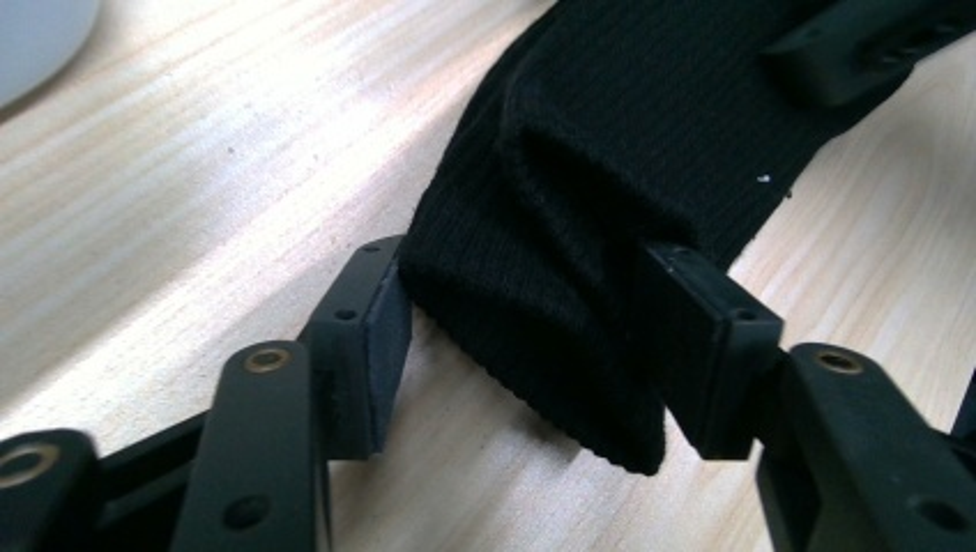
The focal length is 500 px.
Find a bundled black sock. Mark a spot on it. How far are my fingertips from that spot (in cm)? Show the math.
Where the fingertips would meet: pixel (532, 285), depth ≈ 11.2 cm
Bundled black sock: pixel (631, 141), depth ≈ 10.4 cm
Ahead = object depth - fingertip depth = 10.4 - 11.2 = -0.8 cm
Right of the fingertips ≈ 2.0 cm
Down from the fingertips ≈ -3.0 cm
Distance = √(ahead² + right² + down²) = √((-0.8)² + 2.0² + (-3.0)²) = 3.7 cm
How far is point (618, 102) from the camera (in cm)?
10.4
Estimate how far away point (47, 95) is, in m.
0.101
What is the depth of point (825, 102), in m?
0.127
